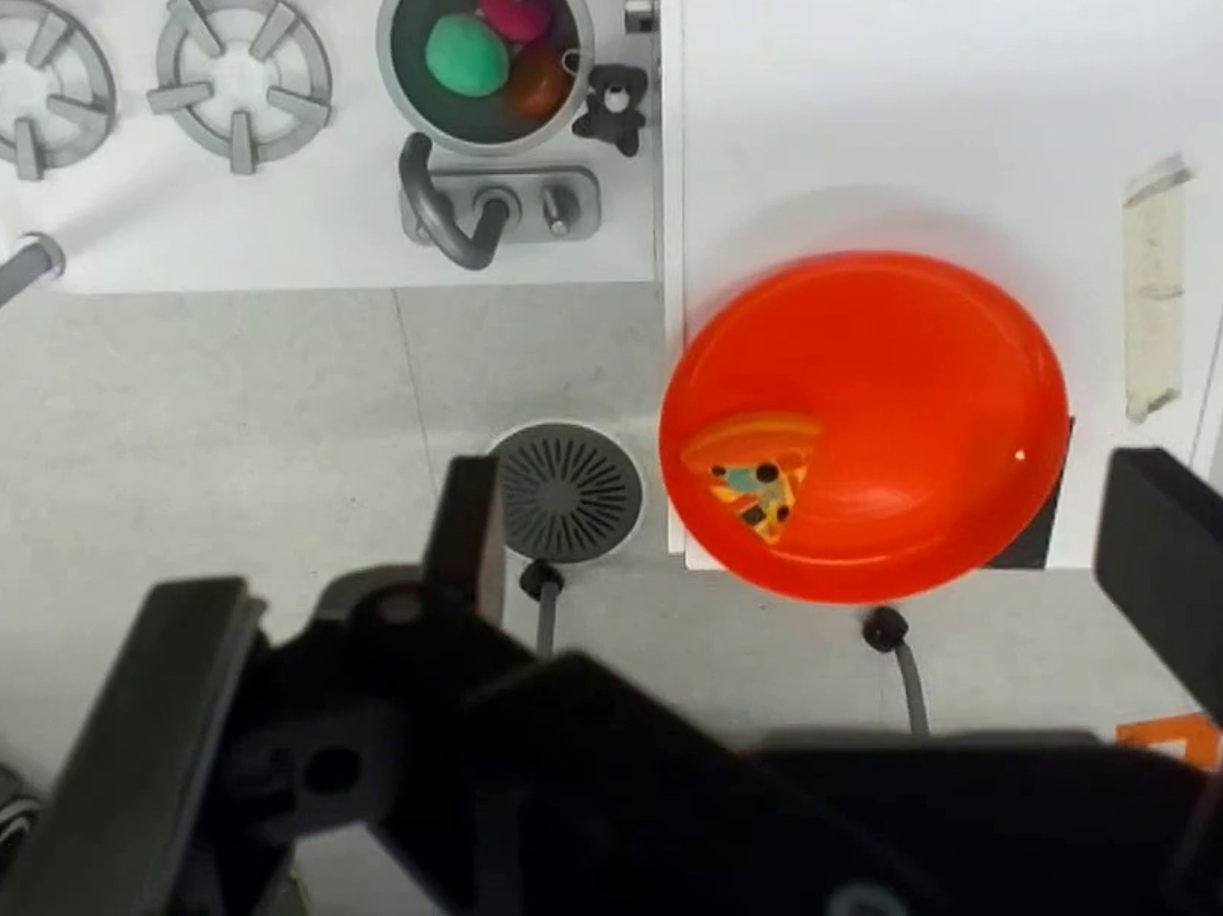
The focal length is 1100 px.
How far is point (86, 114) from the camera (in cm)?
84.4
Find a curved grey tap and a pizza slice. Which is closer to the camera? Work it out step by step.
Curved grey tap: pixel (471, 250), depth ≈ 73.3 cm
Pizza slice: pixel (751, 452), depth ≈ 51.2 cm
Depths: 51.2 < 73.3
Closer to the camera: pizza slice
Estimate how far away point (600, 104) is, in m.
0.820
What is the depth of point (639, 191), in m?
0.865
